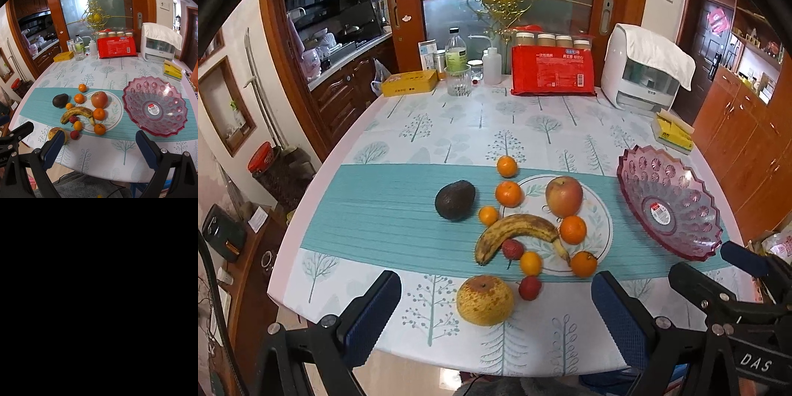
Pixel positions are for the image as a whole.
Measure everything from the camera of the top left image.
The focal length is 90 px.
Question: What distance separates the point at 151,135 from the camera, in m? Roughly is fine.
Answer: Approx. 0.28 metres

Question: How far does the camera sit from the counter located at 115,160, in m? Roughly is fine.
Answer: Approx. 0.25 metres

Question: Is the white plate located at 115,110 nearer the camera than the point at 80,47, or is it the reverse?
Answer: The white plate located at 115,110

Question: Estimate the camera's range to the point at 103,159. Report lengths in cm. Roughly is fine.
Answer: Approx. 25 centimetres

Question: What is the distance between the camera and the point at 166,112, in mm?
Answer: Approx. 315 millimetres

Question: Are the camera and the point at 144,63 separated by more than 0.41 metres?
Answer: Yes

